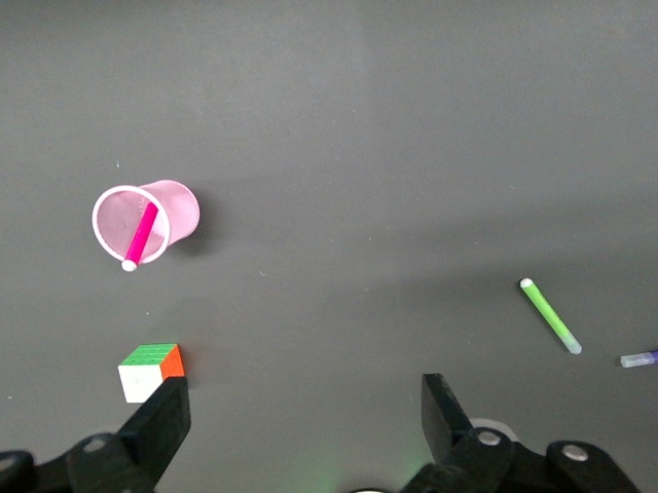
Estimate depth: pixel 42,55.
Estimated at 49.6 cm.
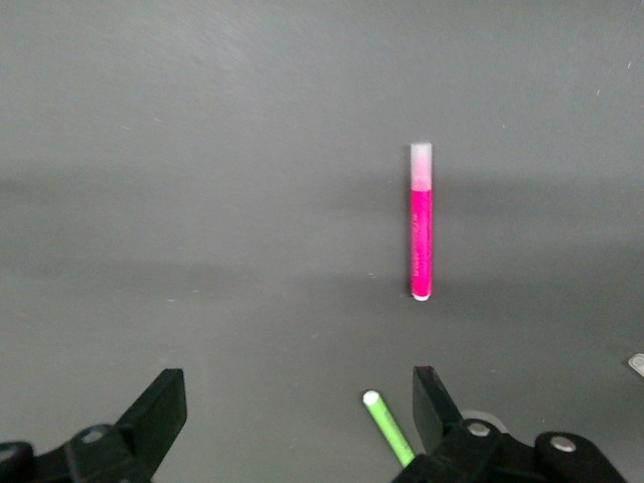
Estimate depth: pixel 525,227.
Estimated at 32.2 cm.
